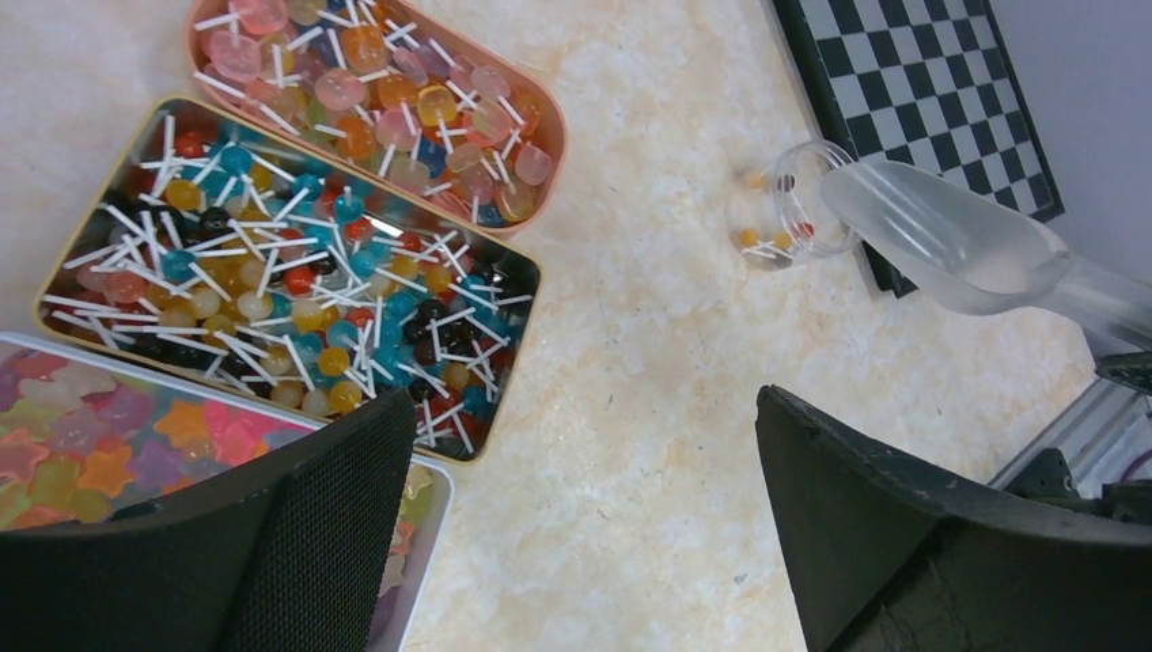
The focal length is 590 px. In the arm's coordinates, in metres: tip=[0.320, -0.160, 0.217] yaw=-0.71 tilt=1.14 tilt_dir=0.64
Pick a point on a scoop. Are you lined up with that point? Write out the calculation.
Scoop: at (981, 257)
Going straight down, the gripper lands at: (440, 432)
Gap right in the picture ~ 0.226 m
Gap up in the picture ~ 0.082 m
Picture right, in the arm's axes = (cos(yaw), sin(yaw)) = (cos(-0.71), sin(-0.71)) = (0.758, -0.652)
Picture up, in the arm's axes = (-sin(yaw), cos(yaw)) = (0.652, 0.758)
Move = gap right * picture right + gap up * picture up = 0.226 * (0.758, -0.652) + 0.082 * (0.652, 0.758) = (0.225, -0.085) m
Goal = tip + move = (0.320, -0.160) + (0.225, -0.085) = (0.545, -0.245) m
Length of the move = sqrt(0.225**2 + (-0.085)**2) = 0.241 m
Lined up (within 0.02 m)? 0.241 >= 0.02, so no
